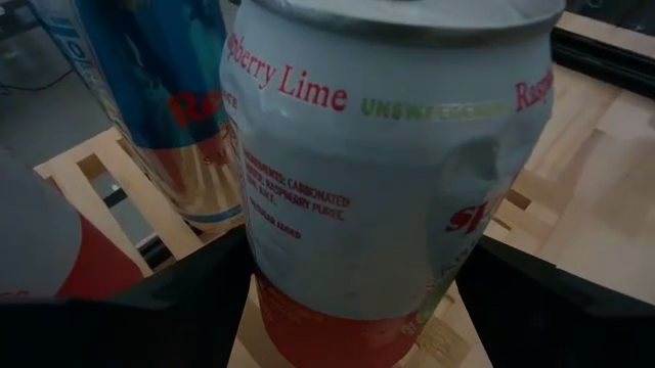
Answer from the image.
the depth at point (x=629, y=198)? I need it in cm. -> approximately 37.7 centimetres
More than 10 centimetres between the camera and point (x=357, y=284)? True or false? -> false
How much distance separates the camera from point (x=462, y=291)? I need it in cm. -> approximately 9.9 centimetres
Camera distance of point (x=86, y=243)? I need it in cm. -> approximately 11.2 centimetres
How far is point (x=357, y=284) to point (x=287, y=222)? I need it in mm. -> approximately 20 millimetres
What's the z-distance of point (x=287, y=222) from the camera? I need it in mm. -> approximately 64 millimetres
